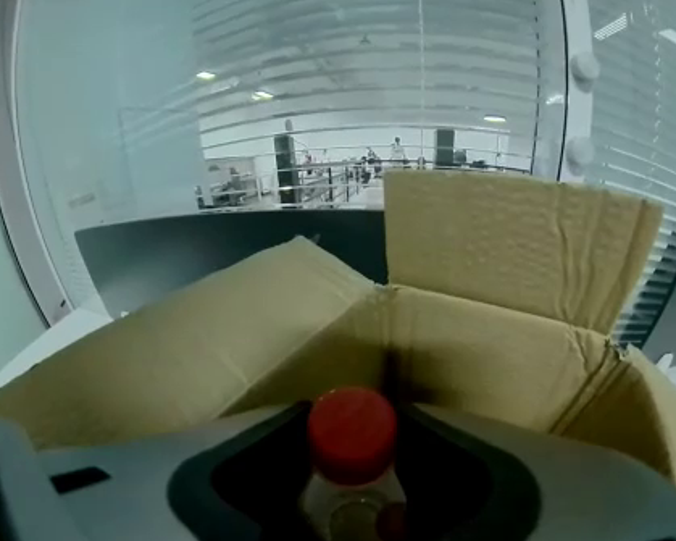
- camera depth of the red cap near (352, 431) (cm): 8
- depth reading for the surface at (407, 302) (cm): 19
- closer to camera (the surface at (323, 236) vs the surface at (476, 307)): surface at (476, 307)
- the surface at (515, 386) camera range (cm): 15
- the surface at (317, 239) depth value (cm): 28
